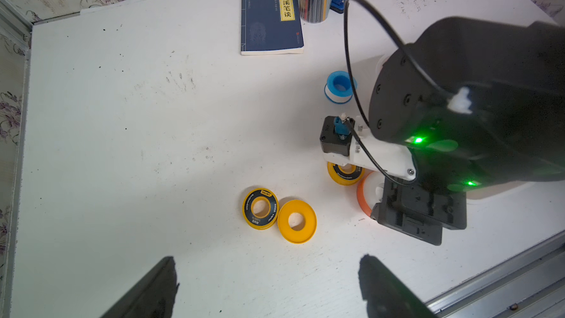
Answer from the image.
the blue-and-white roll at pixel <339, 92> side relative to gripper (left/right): right
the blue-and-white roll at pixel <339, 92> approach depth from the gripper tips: 320 mm
